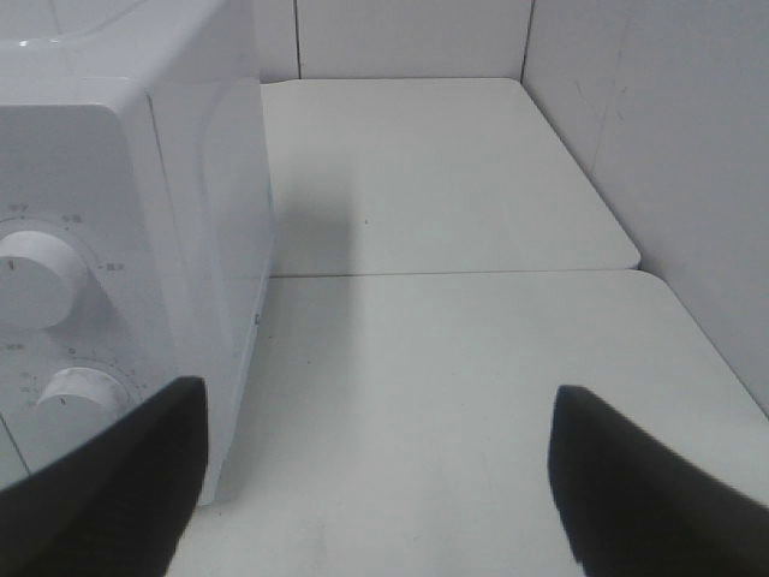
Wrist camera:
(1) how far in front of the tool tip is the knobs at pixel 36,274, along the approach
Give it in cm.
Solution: Something like 11.7 cm.
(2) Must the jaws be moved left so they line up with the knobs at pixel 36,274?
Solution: Yes.
